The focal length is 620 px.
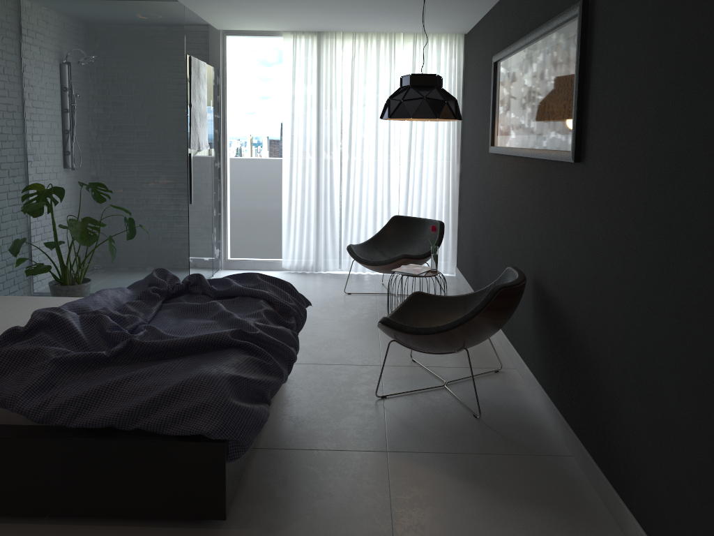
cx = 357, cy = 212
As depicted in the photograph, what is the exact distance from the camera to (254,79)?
21.1 ft

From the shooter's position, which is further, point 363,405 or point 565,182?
point 363,405

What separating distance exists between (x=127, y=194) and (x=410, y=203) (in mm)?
2784

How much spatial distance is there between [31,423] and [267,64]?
4.72 meters

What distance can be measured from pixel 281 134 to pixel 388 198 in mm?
1320

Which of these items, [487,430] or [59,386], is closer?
[59,386]

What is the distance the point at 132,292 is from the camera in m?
3.46

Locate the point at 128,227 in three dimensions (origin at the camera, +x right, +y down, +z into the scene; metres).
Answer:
(-1.88, 0.12, 5.07)

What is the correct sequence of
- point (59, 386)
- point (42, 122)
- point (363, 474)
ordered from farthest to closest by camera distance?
point (42, 122) → point (363, 474) → point (59, 386)

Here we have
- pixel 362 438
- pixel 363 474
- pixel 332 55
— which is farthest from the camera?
pixel 332 55

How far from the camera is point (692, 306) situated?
6.06 ft

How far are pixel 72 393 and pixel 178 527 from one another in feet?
2.07

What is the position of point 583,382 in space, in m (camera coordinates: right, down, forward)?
(1.01, 0.75, 2.73)

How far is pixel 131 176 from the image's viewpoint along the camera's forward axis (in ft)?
17.4

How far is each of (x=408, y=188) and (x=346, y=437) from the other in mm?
3714

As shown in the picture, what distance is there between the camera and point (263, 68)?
642 centimetres

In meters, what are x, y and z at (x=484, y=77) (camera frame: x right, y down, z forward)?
(1.07, -1.14, 5.19)

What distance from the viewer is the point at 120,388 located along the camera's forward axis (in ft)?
7.64

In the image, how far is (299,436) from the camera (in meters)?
2.96

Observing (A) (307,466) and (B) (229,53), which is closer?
(A) (307,466)

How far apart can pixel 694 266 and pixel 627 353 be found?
22.8 inches

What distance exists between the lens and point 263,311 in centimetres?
305

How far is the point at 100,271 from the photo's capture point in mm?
5414
